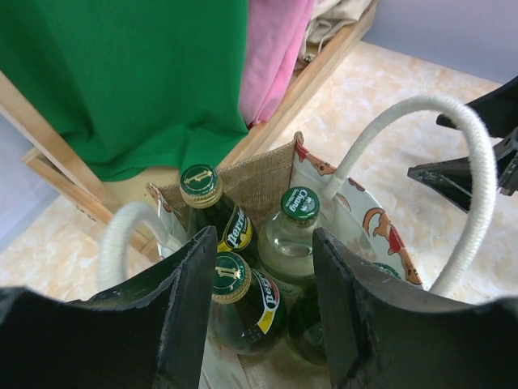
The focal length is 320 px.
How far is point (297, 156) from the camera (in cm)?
27.3
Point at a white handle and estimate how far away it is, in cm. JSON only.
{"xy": [464, 117], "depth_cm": 15.3}
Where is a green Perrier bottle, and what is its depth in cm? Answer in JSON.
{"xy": [248, 312], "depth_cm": 21.3}
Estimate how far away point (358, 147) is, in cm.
22.6
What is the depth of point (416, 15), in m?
0.547
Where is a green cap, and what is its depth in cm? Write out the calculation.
Position in the image: (299, 202)
Edge pixels: (281, 204), (319, 204)
Size in the image = 319 - 281 = 38 px
True size ≈ 2.6 cm
Distance = focal length * true size / size in the image = 320 * 2.6 / 38 = 21.9 cm
